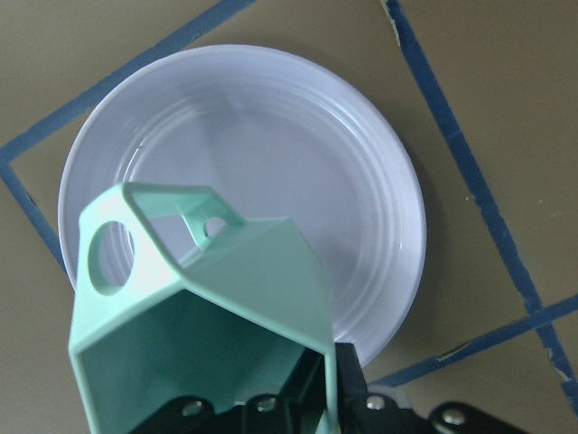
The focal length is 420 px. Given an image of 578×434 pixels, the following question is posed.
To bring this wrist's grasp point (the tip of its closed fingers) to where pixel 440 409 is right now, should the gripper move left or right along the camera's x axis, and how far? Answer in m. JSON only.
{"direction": "right", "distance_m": 0.026}

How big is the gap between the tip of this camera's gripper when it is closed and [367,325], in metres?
0.087

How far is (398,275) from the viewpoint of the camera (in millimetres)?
231

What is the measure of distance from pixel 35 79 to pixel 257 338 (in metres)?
0.195

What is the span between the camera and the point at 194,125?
9.20 inches

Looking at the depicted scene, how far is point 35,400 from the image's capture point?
29.5 centimetres

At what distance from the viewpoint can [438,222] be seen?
24.1 cm

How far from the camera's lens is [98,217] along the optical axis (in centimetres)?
15.0

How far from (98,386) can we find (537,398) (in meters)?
0.257

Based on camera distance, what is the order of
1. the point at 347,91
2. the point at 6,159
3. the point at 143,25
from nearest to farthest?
the point at 347,91, the point at 143,25, the point at 6,159

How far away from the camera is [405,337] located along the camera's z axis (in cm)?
26.0

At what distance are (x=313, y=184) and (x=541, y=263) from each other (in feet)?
0.457

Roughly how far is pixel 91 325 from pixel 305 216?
137mm

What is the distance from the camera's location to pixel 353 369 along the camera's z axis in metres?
0.135

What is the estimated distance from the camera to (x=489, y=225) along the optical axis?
0.239 m

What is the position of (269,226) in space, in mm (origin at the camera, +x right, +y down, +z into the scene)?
(-11, 4, 206)

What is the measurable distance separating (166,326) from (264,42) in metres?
0.154

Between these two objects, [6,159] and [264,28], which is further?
[6,159]

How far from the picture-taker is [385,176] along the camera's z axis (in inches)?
8.81

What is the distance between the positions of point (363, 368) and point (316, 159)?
0.447 feet

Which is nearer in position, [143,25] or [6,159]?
[143,25]

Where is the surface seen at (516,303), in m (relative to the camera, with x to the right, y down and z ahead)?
(0.133, 0.050, 0.248)

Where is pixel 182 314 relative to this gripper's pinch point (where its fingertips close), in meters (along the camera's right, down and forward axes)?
(-0.063, -0.013, 0.037)

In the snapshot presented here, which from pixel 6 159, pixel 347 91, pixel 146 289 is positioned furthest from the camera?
pixel 6 159

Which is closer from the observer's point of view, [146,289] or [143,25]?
[146,289]

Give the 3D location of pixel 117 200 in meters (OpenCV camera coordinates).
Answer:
(-0.060, -0.006, 0.144)

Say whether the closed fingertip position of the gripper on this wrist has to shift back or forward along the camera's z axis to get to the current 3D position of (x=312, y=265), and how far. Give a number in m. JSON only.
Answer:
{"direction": "forward", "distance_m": 0.046}
